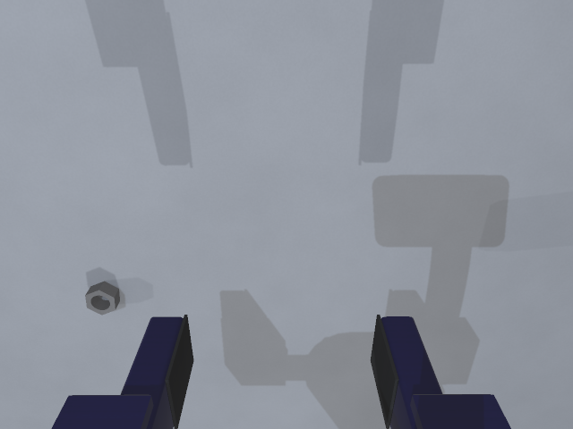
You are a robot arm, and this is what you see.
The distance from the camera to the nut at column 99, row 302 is 7.7 inches.
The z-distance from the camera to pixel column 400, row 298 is 8.0 inches.
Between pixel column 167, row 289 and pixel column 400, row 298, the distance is 4.4 inches.
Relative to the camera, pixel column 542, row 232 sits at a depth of 7.3 inches.
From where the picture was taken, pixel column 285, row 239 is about 7.3 inches away.
